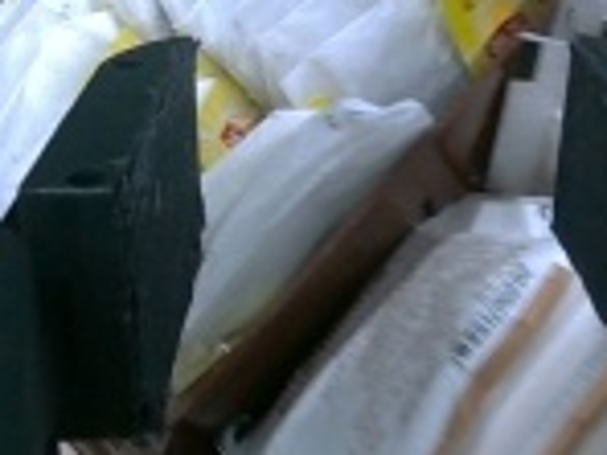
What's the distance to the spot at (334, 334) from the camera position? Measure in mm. Around 155mm
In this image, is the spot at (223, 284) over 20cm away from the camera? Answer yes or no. No
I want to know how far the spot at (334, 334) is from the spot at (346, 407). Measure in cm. Around 1.9cm
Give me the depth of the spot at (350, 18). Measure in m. Around 0.172m
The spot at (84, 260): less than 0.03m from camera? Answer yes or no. No
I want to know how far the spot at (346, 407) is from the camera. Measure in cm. Around 13.8cm
